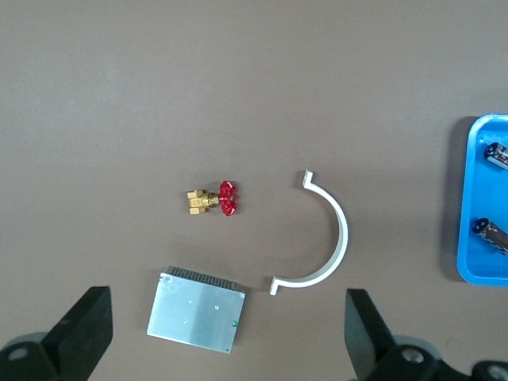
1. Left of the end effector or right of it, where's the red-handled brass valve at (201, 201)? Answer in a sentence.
Relative to the gripper, the red-handled brass valve at (201, 201) is on the left.
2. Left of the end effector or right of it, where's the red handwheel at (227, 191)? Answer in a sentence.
Relative to the gripper, the red handwheel at (227, 191) is on the left.
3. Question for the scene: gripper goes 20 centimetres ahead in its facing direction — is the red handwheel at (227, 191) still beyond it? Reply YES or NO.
YES.
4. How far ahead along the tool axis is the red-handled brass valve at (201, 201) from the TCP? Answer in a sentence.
Measured along the approach axis, the fingertips are short of the red-handled brass valve at (201, 201) by 16.9 inches.
